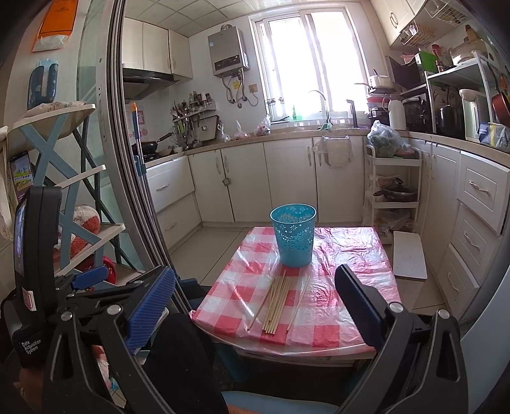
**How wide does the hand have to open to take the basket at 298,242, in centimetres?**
approximately 10.7 cm

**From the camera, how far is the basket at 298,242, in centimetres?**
approximately 52.0 cm

